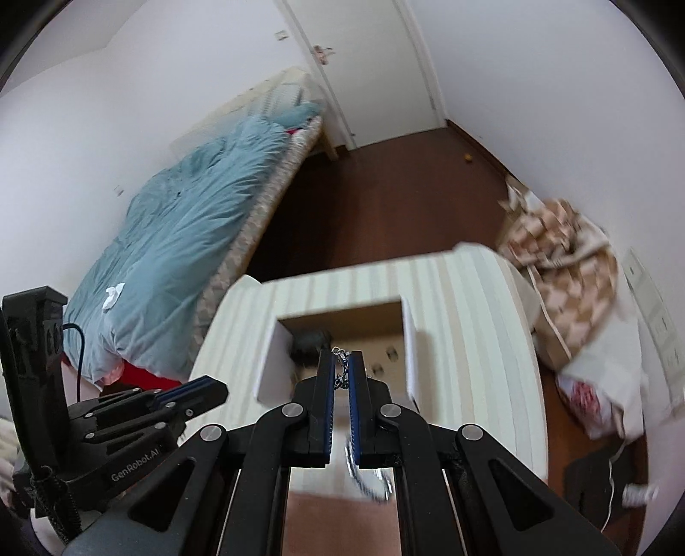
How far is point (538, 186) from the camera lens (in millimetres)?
822

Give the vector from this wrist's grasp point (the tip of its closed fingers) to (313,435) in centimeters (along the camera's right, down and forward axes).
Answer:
(-0.9, 0.5, -6.1)

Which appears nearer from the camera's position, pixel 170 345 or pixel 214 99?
pixel 170 345

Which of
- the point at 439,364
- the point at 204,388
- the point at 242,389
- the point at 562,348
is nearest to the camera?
the point at 204,388

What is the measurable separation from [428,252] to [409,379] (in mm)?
903

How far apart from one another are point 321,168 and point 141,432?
7.613ft

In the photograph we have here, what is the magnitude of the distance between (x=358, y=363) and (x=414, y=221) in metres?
1.209

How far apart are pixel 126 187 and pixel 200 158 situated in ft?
3.000

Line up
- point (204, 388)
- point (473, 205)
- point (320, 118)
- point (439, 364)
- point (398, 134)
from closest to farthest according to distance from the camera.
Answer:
point (204, 388)
point (439, 364)
point (473, 205)
point (320, 118)
point (398, 134)

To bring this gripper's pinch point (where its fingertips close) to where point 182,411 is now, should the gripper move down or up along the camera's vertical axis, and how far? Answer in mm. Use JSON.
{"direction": "down", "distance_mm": 41}

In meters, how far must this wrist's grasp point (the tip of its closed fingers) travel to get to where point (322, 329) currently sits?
0.228

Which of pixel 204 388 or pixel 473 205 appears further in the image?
pixel 473 205

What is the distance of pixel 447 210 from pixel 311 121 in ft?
3.744

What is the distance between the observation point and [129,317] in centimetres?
43.3

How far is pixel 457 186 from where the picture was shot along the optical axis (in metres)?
1.269

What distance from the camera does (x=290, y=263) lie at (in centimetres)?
134.2

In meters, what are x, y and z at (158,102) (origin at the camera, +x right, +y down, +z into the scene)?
(-1.788, -1.846, 1.609)

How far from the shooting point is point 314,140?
4.963 feet

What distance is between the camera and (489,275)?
34.8 centimetres

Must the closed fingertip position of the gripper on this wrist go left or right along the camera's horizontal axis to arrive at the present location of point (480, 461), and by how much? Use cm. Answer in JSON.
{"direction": "right", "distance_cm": 3.3}

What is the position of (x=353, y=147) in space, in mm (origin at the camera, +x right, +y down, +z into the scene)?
(118, -1306, 2160)

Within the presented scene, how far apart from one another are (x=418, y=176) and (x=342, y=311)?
1432 mm

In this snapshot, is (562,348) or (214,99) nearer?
(562,348)

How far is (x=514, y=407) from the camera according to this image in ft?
0.740

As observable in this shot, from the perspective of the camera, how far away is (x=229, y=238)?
691mm

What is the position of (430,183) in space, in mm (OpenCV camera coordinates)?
(515, -616, 1370)

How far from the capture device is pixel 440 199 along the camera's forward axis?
124.6cm
